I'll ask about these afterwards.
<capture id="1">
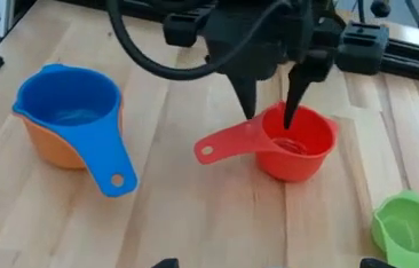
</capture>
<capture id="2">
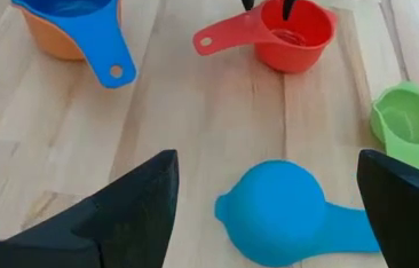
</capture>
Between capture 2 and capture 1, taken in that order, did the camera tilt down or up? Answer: up
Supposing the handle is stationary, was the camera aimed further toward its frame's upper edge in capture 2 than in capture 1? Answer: no
